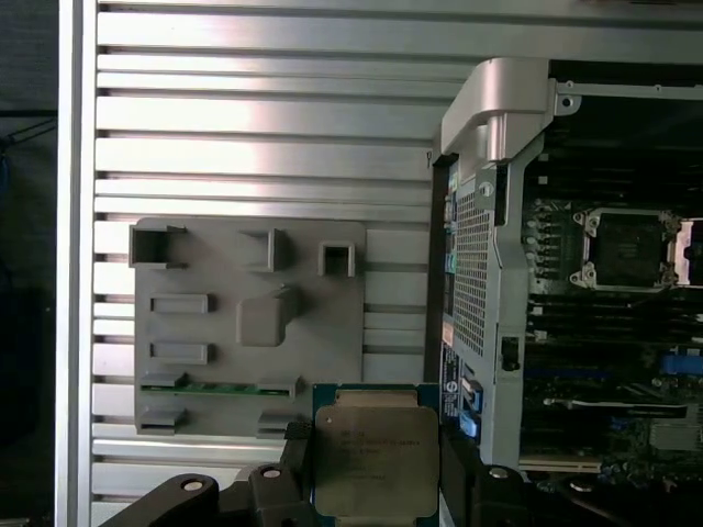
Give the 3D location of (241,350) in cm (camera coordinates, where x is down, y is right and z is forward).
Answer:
(7.9, -10.3, 41.5)

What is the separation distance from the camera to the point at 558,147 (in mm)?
388

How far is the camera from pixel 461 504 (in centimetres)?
11.7

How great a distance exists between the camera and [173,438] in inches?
16.74

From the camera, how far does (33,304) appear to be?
4.073 feet

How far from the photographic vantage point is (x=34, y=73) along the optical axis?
127.2 centimetres

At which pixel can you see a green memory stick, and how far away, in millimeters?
(225, 388), 410 millimeters

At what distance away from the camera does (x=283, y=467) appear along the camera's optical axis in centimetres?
11.3

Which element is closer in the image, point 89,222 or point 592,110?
point 592,110

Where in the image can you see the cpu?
[376,462]

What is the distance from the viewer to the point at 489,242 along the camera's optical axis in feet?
0.885

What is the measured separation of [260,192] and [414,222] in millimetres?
150

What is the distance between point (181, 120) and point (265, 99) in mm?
83

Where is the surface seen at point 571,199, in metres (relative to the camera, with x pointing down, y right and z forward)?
(-0.062, 0.201, 0.392)

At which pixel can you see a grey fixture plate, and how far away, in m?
[247, 318], 0.274 m

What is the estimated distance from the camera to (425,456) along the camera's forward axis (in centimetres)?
14.8

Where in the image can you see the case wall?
(494, 220)

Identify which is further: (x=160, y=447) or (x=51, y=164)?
(x=51, y=164)

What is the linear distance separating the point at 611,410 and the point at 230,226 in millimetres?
356

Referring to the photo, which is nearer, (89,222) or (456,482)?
(456,482)

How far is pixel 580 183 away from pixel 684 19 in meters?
0.196
